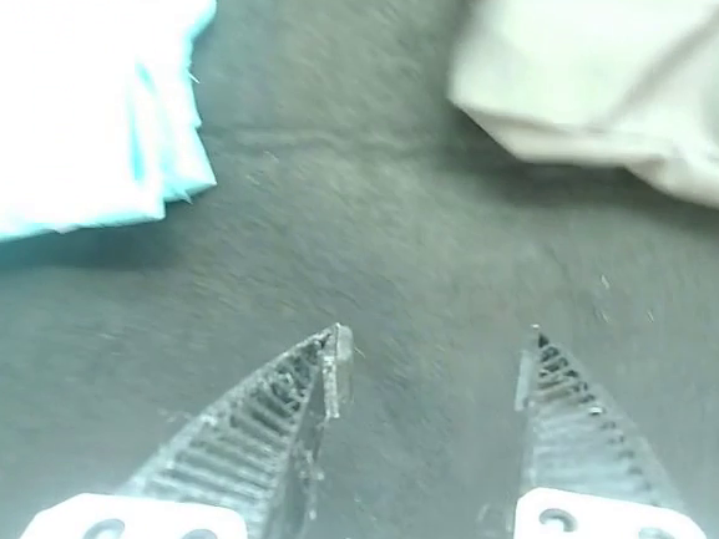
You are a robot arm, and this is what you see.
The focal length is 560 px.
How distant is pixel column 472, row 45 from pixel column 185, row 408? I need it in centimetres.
16.4 cm

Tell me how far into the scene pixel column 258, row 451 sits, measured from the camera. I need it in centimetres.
9.2 cm

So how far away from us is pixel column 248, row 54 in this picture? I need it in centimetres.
20.9 cm

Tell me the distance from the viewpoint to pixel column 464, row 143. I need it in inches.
8.3 in

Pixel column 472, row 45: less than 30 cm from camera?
yes

